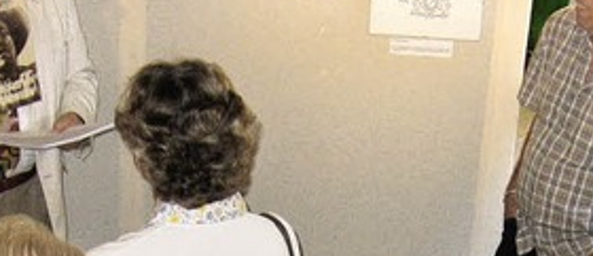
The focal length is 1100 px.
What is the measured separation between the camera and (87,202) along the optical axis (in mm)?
3289

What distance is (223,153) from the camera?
1867 millimetres

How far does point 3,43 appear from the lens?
110 inches

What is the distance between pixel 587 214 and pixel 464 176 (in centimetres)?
47

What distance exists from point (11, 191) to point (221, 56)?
2.31ft

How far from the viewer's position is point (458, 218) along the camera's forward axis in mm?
3263

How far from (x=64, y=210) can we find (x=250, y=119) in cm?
126

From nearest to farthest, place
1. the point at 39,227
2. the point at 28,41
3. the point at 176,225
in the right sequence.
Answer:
the point at 39,227 → the point at 176,225 → the point at 28,41

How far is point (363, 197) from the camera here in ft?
10.7

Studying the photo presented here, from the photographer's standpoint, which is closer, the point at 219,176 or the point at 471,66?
the point at 219,176

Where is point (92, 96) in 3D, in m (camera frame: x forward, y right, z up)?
(2.94, -0.54, 0.08)

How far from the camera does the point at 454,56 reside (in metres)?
3.12

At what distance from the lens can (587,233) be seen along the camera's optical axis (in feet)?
9.44

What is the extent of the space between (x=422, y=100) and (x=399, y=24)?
0.24 meters

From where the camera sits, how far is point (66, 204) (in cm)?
329

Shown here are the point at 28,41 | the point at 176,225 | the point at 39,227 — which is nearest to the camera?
the point at 39,227

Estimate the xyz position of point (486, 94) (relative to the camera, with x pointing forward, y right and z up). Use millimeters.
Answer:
(3147, 548, 98)

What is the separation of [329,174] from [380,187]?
0.16 meters

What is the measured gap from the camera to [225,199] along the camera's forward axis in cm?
188

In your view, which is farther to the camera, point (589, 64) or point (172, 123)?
point (589, 64)

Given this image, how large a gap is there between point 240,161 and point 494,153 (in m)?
1.47

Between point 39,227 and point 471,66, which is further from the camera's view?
point 471,66

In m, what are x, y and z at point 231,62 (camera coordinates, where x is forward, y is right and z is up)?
(3.16, -0.18, 0.19)
